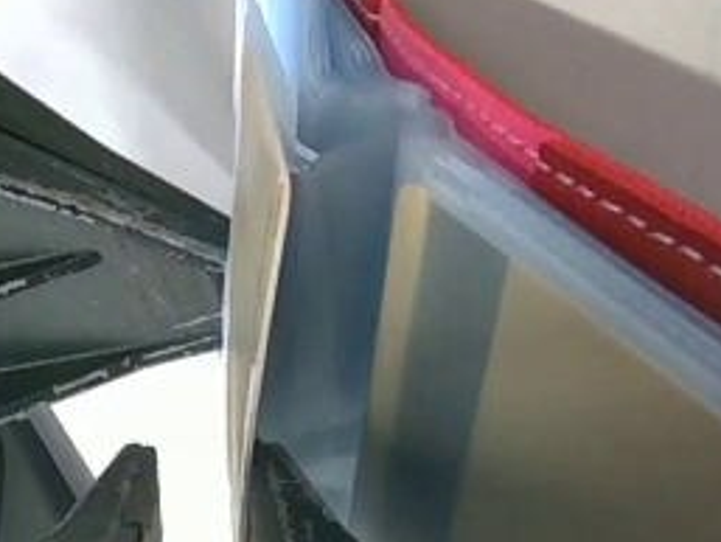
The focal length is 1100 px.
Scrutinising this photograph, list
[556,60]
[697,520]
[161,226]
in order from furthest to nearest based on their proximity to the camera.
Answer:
[161,226] > [556,60] > [697,520]

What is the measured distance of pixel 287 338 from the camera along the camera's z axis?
0.479ft

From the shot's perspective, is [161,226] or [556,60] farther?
[161,226]

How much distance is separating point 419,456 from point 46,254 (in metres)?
0.080

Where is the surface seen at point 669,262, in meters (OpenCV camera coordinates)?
(0.031, -0.001, 0.119)

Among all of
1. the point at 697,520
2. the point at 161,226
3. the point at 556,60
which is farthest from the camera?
the point at 161,226

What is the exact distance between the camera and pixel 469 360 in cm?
13.2

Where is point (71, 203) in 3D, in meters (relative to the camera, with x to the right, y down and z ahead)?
(-0.048, -0.011, 0.179)

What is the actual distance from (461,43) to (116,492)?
7.9cm

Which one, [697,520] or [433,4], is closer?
[697,520]

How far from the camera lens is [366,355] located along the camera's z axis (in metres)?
0.147

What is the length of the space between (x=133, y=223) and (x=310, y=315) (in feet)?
0.168

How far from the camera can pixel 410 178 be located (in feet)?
0.433

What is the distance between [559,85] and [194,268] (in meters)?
0.073

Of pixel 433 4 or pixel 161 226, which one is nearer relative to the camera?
pixel 433 4

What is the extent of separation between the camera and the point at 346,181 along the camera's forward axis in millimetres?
136

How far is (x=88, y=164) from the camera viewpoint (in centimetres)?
18.6

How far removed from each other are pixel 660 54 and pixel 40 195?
99 mm

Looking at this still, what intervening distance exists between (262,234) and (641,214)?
0.047 metres

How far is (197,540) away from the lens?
0.847ft

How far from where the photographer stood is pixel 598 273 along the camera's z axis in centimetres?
12.0

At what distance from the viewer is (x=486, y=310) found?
128 millimetres

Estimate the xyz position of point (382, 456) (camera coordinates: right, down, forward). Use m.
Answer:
(0.003, 0.025, 0.146)
